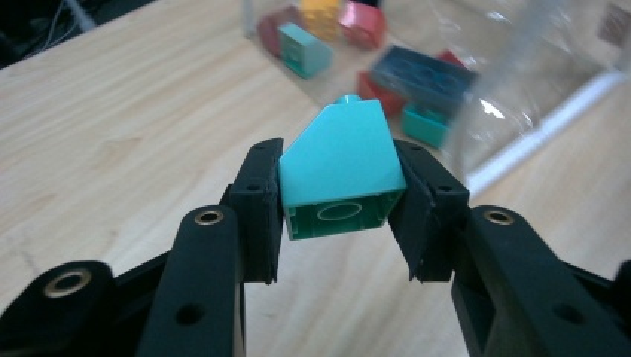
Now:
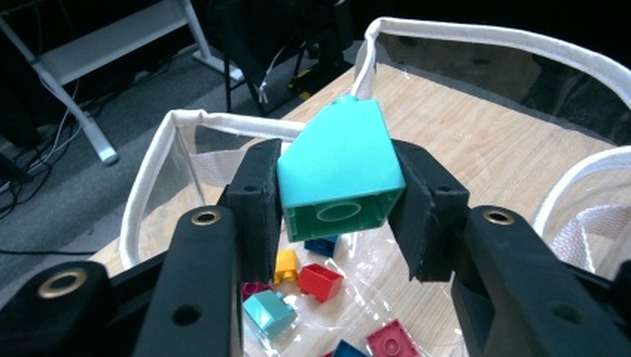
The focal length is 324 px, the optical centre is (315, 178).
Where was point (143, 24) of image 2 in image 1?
out of view
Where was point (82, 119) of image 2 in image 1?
[79, 15]
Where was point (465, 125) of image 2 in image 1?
out of view
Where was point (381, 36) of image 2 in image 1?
out of view
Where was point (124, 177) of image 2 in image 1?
hidden
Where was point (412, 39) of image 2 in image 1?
out of view
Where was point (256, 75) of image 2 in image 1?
out of view
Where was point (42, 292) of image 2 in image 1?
on the gripper
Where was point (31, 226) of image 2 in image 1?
hidden
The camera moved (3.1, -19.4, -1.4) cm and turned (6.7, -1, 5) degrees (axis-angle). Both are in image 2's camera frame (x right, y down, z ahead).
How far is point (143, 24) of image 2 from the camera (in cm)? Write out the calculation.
Same point in image 1: out of view, so can't triangulate
Depth by eye ≈ 164.4 cm
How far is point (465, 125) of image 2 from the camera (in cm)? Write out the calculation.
Same point in image 1: out of view, so can't triangulate
Depth by eye ≈ 42.9 cm
